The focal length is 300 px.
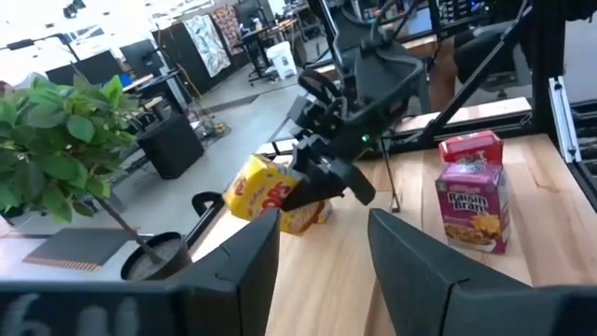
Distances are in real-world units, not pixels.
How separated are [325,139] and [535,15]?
1.462 feet

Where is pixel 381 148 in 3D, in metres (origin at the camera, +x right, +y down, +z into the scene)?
(0.198, -0.054, 0.743)

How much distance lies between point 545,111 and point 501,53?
0.144 meters

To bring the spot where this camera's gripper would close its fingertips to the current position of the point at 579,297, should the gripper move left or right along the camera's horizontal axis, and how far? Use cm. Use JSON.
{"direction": "right", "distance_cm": 2.3}

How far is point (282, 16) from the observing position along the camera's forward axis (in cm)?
581.6

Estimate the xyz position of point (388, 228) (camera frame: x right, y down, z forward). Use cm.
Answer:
(2.6, 1.7, 8.8)

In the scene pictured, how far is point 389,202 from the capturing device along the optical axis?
1.750 ft

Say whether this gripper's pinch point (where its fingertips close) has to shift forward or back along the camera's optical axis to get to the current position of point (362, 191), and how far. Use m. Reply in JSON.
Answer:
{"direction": "forward", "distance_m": 0.221}

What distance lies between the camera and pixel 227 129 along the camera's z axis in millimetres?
4747

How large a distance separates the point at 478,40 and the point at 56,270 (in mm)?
3768

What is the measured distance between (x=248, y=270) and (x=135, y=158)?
15.532ft

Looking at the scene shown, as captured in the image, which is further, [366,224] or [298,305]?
[366,224]

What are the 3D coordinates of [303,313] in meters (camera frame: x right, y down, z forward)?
(0.004, 0.188, 0.398)

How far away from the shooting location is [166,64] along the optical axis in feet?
15.325

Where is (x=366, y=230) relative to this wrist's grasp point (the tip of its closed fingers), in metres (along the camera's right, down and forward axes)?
(0.095, 0.076, 0.378)

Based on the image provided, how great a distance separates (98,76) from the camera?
3922 millimetres

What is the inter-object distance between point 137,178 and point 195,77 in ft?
6.204

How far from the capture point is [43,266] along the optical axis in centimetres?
283.6

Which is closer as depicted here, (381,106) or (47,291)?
(47,291)

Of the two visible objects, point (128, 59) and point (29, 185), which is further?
point (128, 59)

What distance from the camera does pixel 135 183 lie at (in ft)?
13.243

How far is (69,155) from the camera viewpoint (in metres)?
0.370

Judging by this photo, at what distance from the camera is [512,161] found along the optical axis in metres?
0.571

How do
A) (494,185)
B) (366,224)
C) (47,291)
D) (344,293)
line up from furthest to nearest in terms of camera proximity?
(366,224)
(344,293)
(494,185)
(47,291)

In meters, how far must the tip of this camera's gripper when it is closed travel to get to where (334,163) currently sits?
0.232

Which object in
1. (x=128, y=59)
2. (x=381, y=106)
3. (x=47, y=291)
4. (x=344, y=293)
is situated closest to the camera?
(x=47, y=291)

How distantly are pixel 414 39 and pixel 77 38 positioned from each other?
167.71 inches
